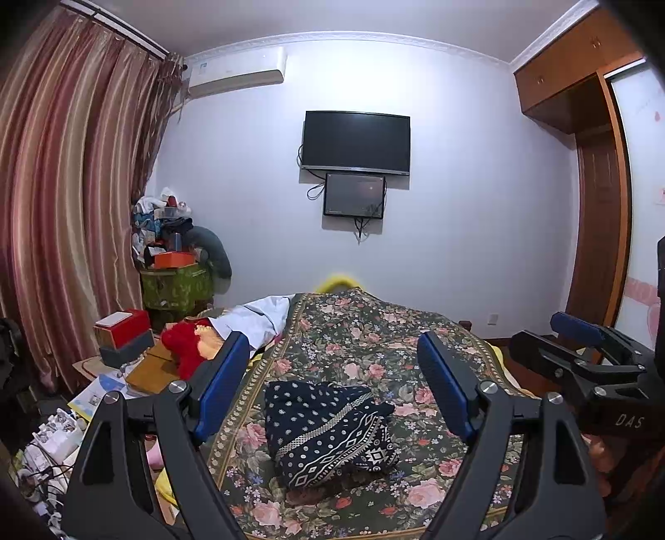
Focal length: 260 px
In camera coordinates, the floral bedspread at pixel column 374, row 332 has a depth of 3.1 feet.
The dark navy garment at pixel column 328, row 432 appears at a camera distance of 1.2 feet.
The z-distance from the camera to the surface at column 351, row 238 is 5.8 feet.
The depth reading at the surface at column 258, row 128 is 5.5 feet.
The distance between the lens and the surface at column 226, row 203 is 5.9 feet.
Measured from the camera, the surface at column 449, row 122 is 5.1 feet away.
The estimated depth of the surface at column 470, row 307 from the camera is 5.9 feet.
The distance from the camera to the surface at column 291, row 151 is 5.5 feet.
